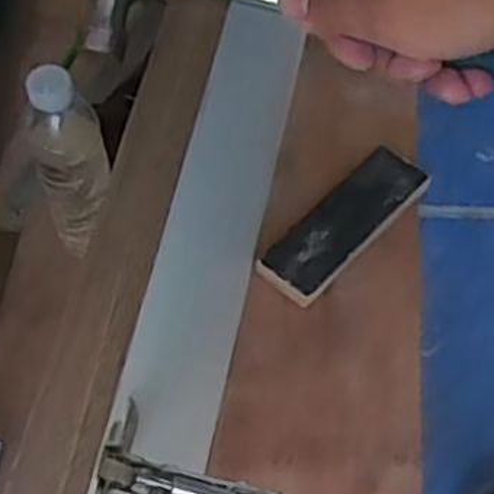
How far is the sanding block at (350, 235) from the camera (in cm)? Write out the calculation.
Endpoints: (277, 290), (410, 161)
Actual size ≈ 16.5 cm
Apparent size = √((410 - 277)² + (290 - 161)²) = 185 px
Focal length ≈ 860 px
Depth = focal length · actual size / apparent size = 860 · 16.5 / 185 = 76.7 cm
